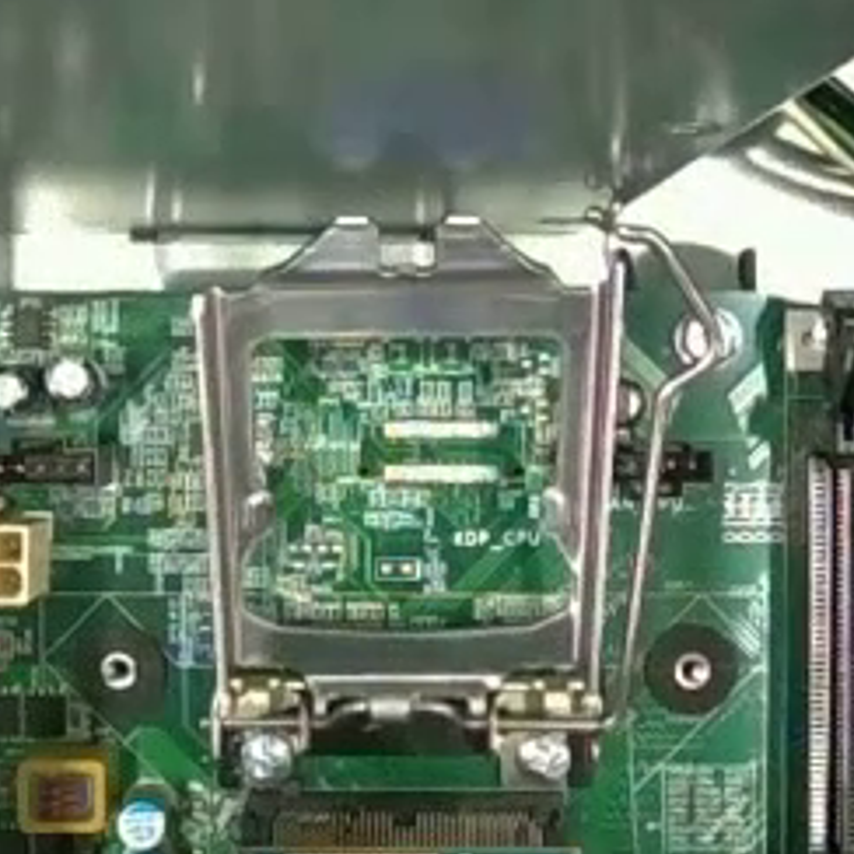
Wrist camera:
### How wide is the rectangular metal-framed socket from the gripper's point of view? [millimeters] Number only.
48

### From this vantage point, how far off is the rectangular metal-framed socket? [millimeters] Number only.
178

